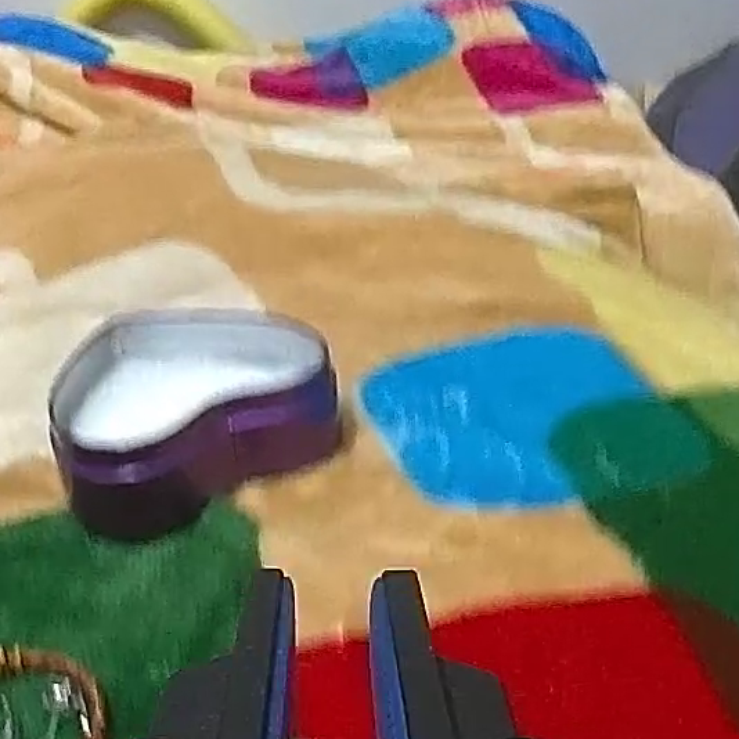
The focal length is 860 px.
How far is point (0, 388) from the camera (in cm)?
36.1
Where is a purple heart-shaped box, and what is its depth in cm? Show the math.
Location: (170, 438)
Edges: (54, 453), (331, 361)
Span in pixels = sqrt((331 - 54)^2 + (453 - 361)^2) = 292 px
Actual span: about 9.7 cm
Depth = focal length * actual span / span in pixels = 860 * 9.7 / 292 = 28.6 cm
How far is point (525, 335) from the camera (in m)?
0.342
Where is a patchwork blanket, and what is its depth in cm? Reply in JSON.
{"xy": [586, 443], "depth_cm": 28.5}
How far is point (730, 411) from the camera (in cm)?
29.9
